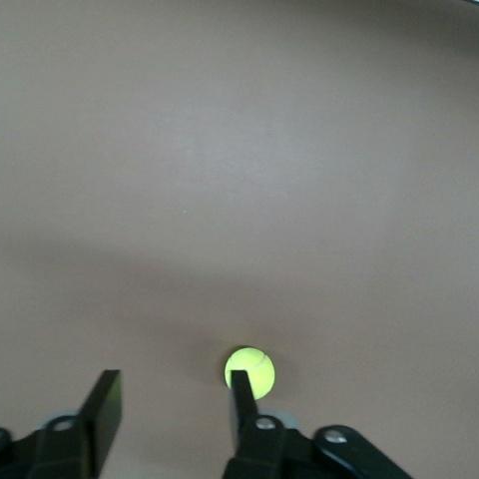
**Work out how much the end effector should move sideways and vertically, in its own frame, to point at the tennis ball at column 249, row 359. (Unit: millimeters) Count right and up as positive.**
(79, -124)

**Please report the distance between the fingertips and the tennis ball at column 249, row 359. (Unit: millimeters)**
376

